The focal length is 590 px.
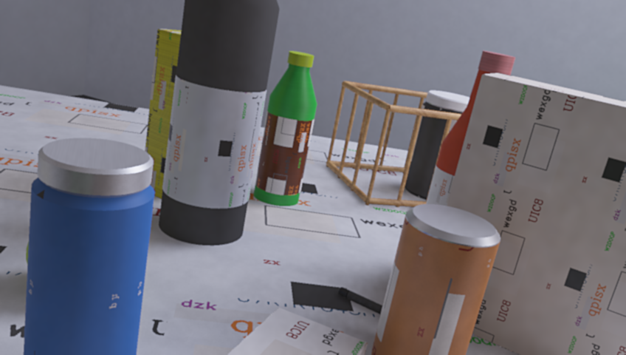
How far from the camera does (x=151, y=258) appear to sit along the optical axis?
20.88 inches

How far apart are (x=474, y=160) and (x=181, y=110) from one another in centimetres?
26.8

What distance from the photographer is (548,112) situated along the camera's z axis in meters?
0.45

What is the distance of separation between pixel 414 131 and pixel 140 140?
16.00 inches

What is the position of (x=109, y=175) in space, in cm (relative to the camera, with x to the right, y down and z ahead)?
(-10.0, -0.1, 28.6)

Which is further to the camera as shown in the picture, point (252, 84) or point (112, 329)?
point (252, 84)

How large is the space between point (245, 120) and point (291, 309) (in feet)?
0.59

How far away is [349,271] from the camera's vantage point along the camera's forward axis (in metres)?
0.58

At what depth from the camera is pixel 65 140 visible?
1.044ft

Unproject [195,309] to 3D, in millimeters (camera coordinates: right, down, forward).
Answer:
(-93, 104, 463)

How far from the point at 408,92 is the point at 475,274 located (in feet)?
1.90

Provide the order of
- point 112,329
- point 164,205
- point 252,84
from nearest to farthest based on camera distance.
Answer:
point 112,329 → point 252,84 → point 164,205

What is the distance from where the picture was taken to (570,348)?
18.42 inches

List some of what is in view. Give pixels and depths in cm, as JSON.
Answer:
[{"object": "jar", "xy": [88, 248], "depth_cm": 29.2}, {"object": "bottle", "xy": [286, 134], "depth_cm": 69.3}]

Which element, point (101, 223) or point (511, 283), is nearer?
point (101, 223)

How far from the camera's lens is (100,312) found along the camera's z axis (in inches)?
12.07

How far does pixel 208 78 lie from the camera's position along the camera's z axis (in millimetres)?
527

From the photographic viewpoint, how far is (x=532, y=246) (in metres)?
0.47
